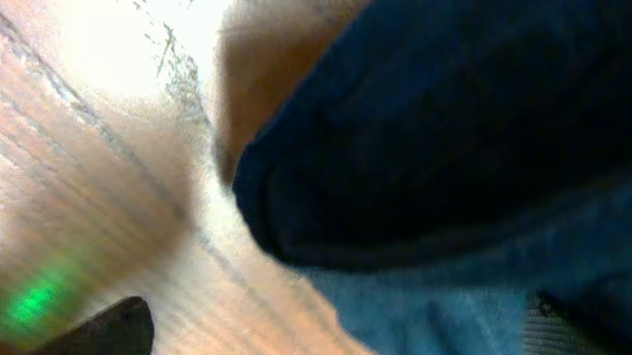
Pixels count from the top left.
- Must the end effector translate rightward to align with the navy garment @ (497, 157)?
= Yes.
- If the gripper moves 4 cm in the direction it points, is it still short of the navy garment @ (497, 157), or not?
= No.
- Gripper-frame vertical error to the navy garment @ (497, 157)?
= 2.9 cm up.
